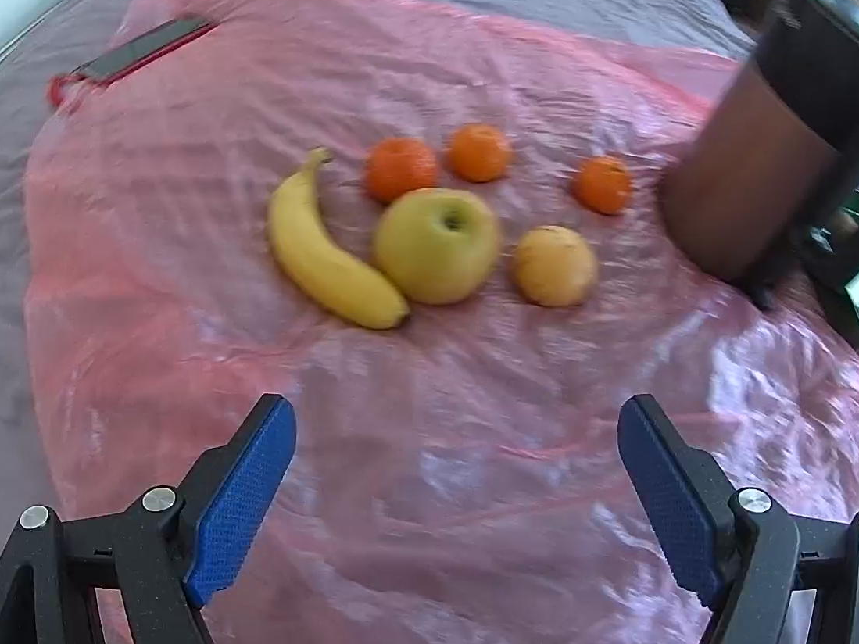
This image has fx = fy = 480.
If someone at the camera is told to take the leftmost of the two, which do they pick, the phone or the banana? the phone
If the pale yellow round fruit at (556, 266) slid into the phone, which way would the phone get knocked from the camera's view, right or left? left
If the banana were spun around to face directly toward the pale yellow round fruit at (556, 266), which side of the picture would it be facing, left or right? right
